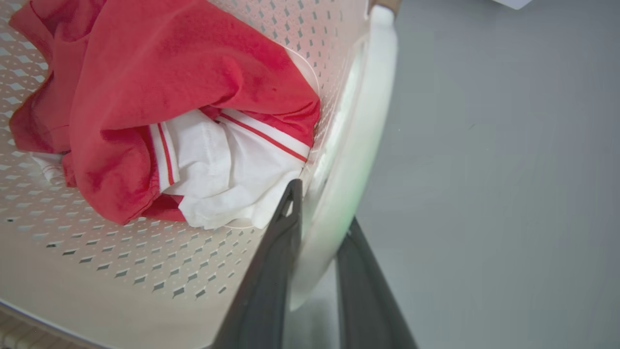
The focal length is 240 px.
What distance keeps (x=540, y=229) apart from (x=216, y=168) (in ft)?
1.619

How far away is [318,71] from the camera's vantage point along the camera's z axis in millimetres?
223

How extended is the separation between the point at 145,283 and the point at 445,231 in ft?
1.244

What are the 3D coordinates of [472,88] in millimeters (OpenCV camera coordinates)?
(264, -134, 375)

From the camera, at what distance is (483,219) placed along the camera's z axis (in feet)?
1.198

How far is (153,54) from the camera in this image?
0.527 ft

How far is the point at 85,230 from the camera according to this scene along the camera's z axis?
0.561 ft

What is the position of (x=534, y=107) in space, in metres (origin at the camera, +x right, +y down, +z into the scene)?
(0.365, -0.105, 0.370)

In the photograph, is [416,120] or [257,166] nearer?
[257,166]

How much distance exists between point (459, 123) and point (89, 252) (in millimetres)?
466

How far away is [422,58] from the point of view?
379 mm

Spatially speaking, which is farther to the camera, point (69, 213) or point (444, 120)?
point (444, 120)

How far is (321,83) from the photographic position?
0.733ft

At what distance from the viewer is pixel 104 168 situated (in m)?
0.167

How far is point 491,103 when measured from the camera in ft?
1.224

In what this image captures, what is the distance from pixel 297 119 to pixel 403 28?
298mm

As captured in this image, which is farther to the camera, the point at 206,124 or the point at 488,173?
the point at 488,173

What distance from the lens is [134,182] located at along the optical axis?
0.176 m

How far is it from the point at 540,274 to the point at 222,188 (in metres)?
0.492

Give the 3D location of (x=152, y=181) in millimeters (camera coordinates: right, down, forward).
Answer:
(-120, 7, 182)

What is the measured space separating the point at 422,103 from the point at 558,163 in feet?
0.806
